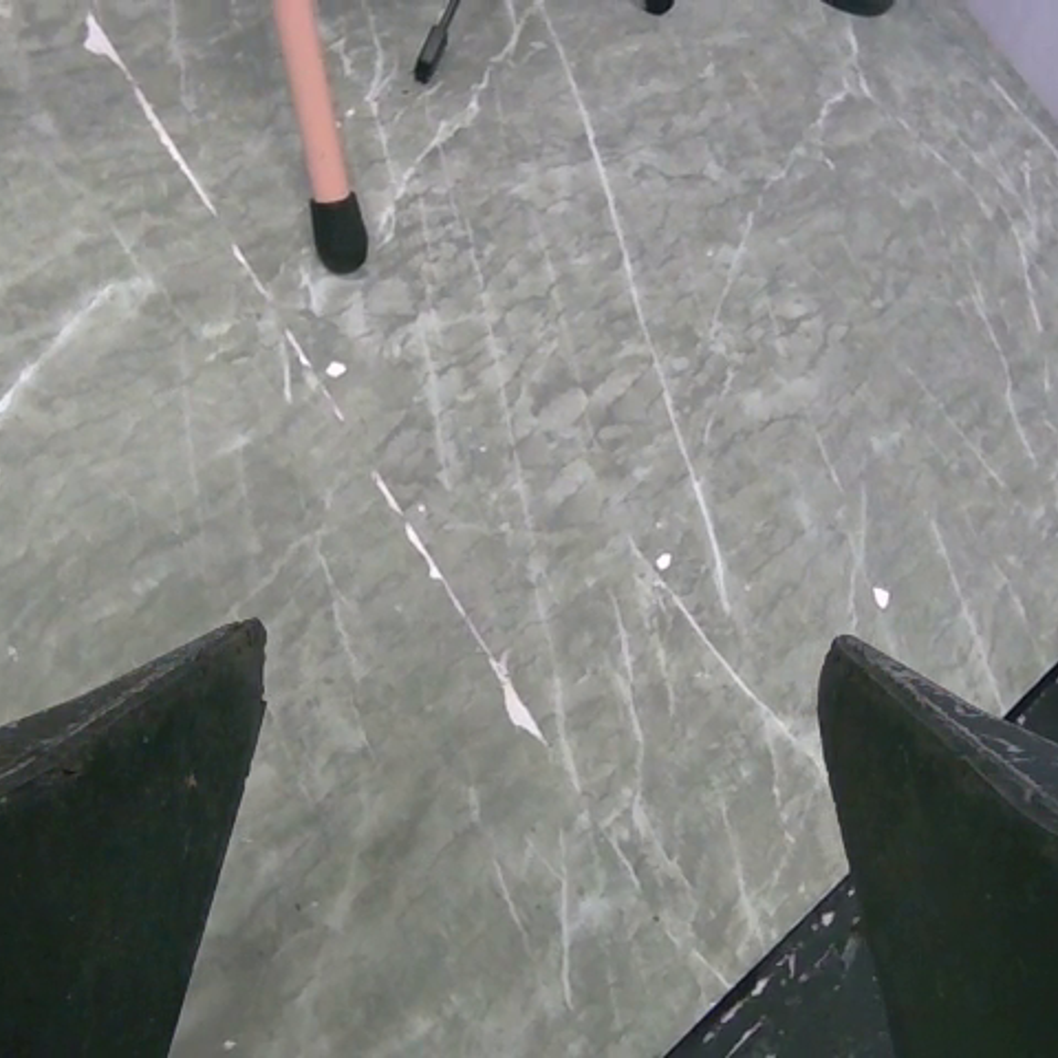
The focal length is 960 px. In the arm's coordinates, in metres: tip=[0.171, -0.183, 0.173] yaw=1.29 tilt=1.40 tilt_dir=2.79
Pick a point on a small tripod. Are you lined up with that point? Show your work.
Small tripod: pixel (435, 49)
Spot straight below the gripper: (329, 834)
Gap right in the picture ≈ -0.005 m (as if seen from straight overhead; perspective puts the point's pixel right of the landing spot)
Gap up in the picture ≈ 0.334 m
Picture right, in the arm's axes = (cos(yaw), sin(yaw)) = (cos(1.29), sin(1.29)) = (0.277, 0.961)
Picture up, in the arm's axes = (-sin(yaw), cos(yaw)) = (-0.961, 0.277)
Move = gap right · picture right + gap up · picture up = -0.005 · (0.277, 0.961) + 0.334 · (-0.961, 0.277) = (-0.322, 0.088) m
Goal = tip + move = (0.171, -0.183) + (-0.322, 0.088) = (-0.151, -0.095) m
Distance to move = √((-0.322)² + 0.088²) = 0.334 m
Lined up (within 0.02 m)? 0.334 ≥ 0.02, so no
